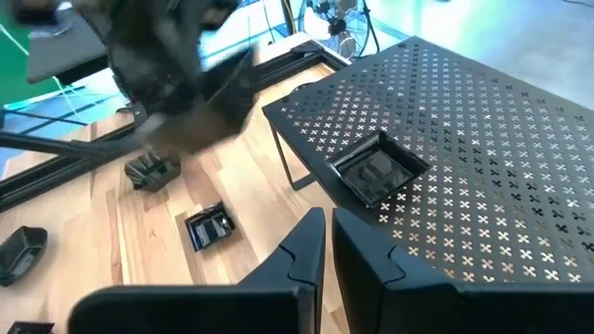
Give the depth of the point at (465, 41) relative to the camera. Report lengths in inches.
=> 88.6 inches
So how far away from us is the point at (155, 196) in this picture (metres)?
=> 0.505 metres
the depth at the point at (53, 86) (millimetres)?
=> 2541 millimetres
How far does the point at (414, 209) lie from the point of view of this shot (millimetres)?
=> 226 millimetres
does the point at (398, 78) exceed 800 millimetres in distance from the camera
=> No
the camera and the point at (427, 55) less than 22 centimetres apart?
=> No
